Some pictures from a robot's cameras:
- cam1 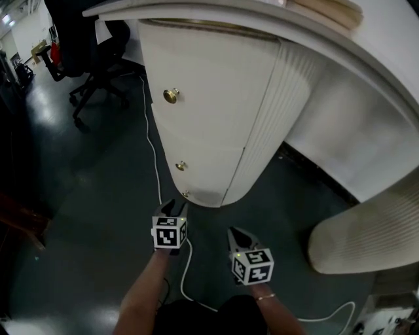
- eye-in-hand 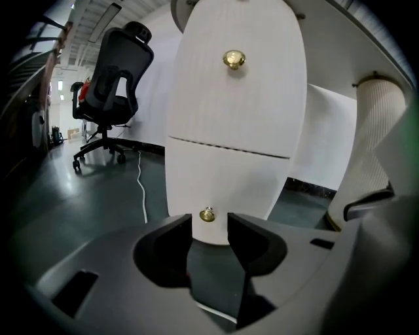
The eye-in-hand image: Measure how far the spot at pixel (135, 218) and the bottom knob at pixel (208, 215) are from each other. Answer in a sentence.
The distance of the spot at pixel (135, 218) from the bottom knob at pixel (208, 215) is about 284 millimeters.
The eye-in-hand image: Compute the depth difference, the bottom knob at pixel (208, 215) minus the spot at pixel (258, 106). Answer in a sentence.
From the camera, the bottom knob at pixel (208, 215) is more distant than the spot at pixel (258, 106) by 54 millimeters.
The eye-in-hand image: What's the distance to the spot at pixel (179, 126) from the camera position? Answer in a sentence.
The range from the camera to the spot at pixel (179, 126) is 144 millimeters.
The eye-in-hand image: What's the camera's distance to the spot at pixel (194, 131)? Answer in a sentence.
The spot at pixel (194, 131) lies at roughly 135 millimeters from the camera.
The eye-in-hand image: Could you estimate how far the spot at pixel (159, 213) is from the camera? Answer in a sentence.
Along the camera's viewing axis, the spot at pixel (159, 213) is 303 millimeters out.
